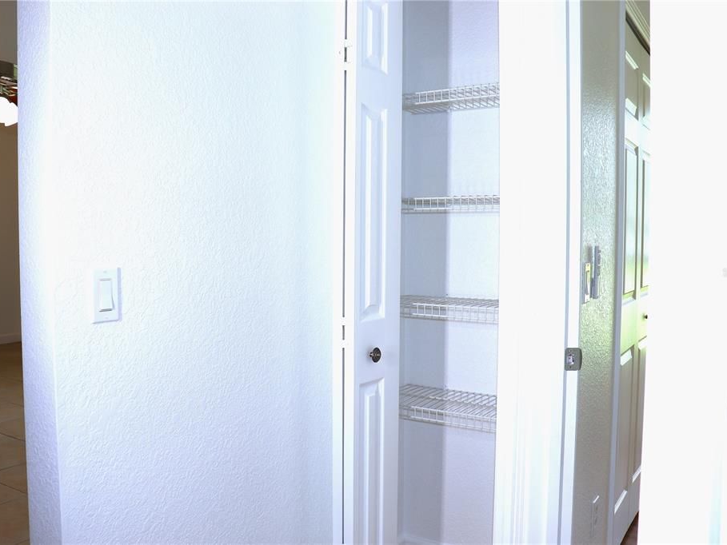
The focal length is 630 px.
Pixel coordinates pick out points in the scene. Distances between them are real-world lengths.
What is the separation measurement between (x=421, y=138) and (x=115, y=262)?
4.77 ft

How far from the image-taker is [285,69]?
189cm

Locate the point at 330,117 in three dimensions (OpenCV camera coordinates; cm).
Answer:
(-11, -51, 208)

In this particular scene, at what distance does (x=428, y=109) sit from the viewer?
2.46 metres

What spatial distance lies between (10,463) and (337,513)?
2265mm

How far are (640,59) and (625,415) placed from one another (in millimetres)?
1546

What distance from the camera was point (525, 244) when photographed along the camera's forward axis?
164 centimetres

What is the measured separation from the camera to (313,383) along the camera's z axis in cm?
203

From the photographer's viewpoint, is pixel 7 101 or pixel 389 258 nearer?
pixel 389 258

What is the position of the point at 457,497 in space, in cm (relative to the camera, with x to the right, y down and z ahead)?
(37, 90, 253)

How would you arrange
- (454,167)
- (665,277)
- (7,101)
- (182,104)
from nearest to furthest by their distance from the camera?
(665,277)
(182,104)
(454,167)
(7,101)

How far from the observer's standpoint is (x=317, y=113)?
2.01 meters

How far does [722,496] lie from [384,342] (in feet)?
4.69

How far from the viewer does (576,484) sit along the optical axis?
1810 millimetres

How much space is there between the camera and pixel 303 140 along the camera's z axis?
77.0 inches

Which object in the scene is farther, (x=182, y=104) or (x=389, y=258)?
(x=389, y=258)

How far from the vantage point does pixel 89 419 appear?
4.54 ft

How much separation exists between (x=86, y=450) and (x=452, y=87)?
1.83 metres

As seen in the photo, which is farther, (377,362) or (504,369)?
(377,362)

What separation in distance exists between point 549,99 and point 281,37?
80 cm

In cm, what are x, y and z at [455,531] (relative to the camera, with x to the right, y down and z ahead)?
(37, 104, 254)

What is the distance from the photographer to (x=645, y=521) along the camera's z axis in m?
0.80

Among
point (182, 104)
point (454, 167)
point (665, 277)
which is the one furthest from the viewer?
point (454, 167)
